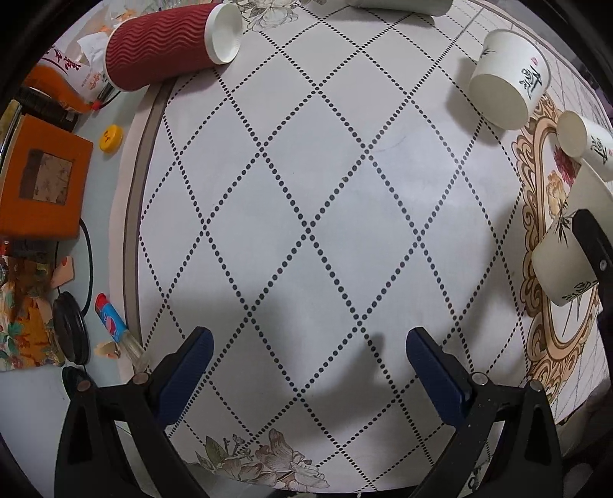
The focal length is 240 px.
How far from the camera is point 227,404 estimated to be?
145 mm

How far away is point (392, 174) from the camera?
0.443ft

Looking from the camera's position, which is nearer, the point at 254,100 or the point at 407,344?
the point at 407,344

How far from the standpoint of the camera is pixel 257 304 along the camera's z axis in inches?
5.61

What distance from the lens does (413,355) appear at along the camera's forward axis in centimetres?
9.8

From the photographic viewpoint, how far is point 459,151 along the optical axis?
130mm

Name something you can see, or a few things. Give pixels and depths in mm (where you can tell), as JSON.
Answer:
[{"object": "lighter", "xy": [113, 322], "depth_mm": 147}, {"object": "orange box", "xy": [42, 184]}, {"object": "yellow cap", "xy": [111, 138]}]

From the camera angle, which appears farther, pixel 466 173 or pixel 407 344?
pixel 466 173

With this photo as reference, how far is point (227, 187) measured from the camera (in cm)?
14.4

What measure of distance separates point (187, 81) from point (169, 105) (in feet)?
0.10

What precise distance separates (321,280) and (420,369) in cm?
7.5

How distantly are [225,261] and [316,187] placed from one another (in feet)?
0.24

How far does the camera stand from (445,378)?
2.68 inches

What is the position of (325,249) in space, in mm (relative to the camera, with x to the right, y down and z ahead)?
(10, -6, 139)

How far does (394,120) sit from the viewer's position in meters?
0.13

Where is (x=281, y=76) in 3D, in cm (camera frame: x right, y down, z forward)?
(-2.1, -14.3, 14.1)

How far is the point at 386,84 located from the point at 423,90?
3.0cm
